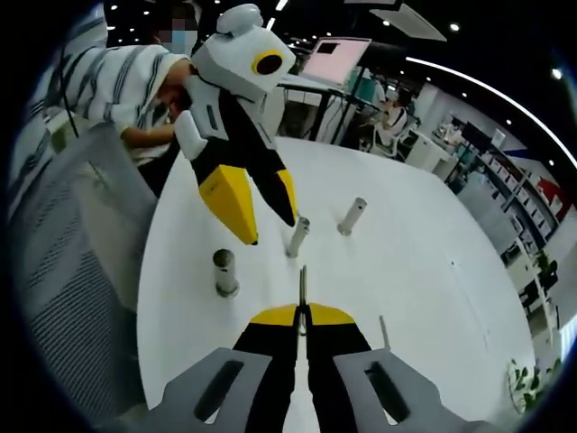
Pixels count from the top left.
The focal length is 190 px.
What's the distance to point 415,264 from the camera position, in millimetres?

Roughly 305 millimetres.

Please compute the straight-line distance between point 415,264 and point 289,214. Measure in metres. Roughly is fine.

About 0.29 metres apart.

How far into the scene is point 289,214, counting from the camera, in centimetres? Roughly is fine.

About 16 centimetres.

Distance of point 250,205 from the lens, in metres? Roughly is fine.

It's roughly 0.11 metres from the lens.

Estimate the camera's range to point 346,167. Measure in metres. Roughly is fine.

That's 0.50 metres.

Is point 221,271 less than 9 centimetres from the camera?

nope

